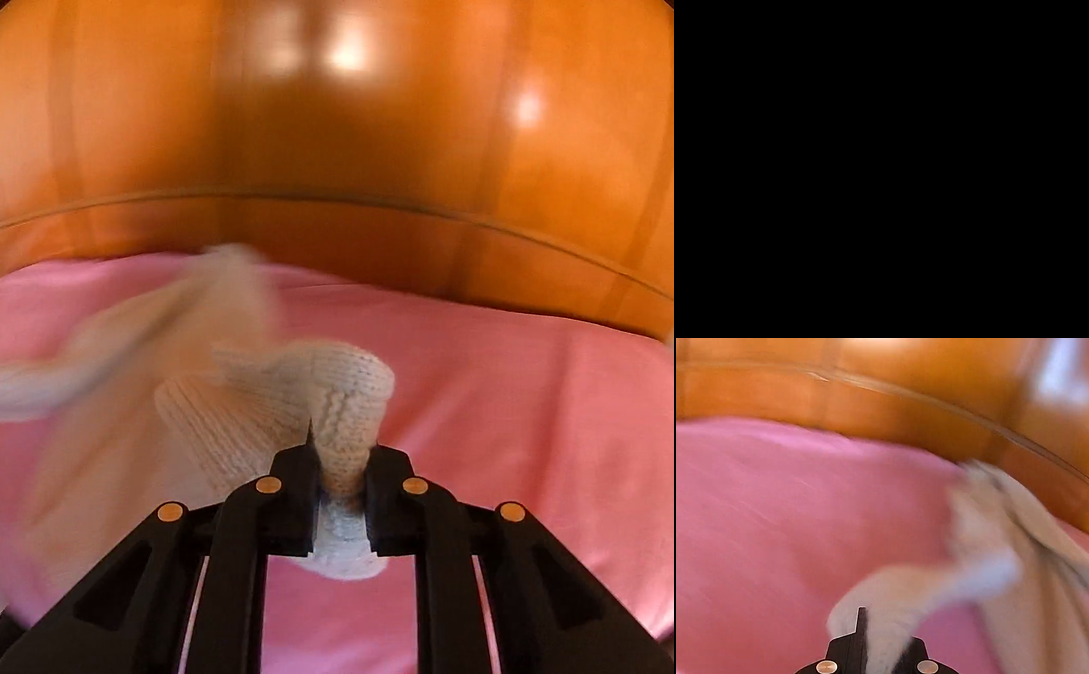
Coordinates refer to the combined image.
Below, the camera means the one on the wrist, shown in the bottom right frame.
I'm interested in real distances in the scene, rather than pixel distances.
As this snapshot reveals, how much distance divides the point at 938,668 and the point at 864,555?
246 mm

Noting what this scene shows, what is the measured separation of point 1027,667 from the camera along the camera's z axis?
0.687ft

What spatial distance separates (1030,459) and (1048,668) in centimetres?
48.7

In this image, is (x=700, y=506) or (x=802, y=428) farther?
(x=802, y=428)

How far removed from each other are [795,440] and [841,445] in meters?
0.092

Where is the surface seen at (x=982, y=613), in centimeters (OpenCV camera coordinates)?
(11.4, 11.7, 26.2)

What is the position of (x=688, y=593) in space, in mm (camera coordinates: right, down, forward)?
(-198, 79, 202)

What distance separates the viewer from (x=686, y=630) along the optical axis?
0.172 metres

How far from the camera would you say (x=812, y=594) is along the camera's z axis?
0.249m

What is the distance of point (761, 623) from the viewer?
20.7 cm

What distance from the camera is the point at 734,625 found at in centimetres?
19.6

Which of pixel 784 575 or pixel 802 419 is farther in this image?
pixel 802 419

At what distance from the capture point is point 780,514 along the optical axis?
0.327 m

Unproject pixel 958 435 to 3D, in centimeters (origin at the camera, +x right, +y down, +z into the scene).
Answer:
(16.6, -16.1, 55.5)

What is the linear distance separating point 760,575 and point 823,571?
0.231ft

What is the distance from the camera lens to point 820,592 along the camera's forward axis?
0.254 m

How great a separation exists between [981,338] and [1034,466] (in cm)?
32.4

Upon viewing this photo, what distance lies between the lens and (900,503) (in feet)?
1.366

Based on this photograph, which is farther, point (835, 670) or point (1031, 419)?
point (1031, 419)

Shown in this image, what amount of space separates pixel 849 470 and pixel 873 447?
0.107 meters

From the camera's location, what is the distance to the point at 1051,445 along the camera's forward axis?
1.733 ft

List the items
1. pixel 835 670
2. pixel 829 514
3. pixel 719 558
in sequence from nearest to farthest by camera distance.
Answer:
pixel 835 670 < pixel 719 558 < pixel 829 514

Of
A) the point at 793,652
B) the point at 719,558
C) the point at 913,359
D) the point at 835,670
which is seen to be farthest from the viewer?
the point at 913,359
